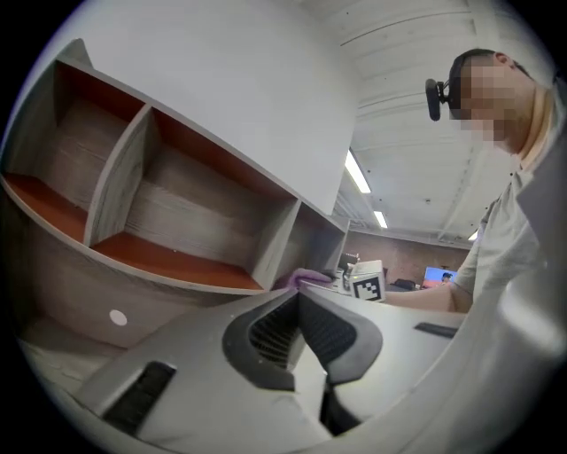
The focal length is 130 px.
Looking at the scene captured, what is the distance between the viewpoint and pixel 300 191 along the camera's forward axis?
0.48 m

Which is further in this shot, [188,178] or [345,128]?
[345,128]

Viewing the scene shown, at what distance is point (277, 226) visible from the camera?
30.1cm

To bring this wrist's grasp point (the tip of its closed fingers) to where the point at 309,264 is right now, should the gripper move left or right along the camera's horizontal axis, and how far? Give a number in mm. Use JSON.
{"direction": "right", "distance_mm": 74}

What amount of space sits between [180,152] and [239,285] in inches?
12.21

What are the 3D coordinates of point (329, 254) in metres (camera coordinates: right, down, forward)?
(0.145, 0.109, 0.461)

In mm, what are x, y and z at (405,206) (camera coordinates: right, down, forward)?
(2955, -470, 2735)

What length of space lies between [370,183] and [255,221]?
3075mm

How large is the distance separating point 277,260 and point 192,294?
0.25 m

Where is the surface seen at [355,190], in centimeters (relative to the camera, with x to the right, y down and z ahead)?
(171.0, -88.1, 314.3)

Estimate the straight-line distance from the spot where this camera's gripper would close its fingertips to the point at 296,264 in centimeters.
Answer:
41.4

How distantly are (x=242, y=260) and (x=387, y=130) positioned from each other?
2.19 metres

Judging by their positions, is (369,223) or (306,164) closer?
(306,164)

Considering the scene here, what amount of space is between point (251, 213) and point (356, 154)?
7.859 ft

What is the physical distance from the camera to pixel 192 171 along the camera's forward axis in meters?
0.25

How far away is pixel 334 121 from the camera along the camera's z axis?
571 millimetres

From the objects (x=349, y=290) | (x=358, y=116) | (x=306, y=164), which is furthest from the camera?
(x=358, y=116)

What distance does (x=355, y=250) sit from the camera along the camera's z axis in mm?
5474

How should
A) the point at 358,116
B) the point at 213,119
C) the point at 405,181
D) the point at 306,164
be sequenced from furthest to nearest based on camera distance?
the point at 405,181 → the point at 358,116 → the point at 306,164 → the point at 213,119

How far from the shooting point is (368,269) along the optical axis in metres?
0.25

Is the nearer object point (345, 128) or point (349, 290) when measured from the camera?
point (349, 290)

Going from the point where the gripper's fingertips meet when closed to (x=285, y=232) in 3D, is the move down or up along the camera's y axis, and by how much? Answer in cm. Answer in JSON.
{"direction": "up", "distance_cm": 3.7}

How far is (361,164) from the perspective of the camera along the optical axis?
219.9 cm

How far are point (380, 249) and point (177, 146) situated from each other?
6.17 meters

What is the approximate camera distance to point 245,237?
355 mm

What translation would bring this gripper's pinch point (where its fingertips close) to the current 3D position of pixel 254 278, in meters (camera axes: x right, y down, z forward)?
(-0.086, 0.072, 0.181)

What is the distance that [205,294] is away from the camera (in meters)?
0.30
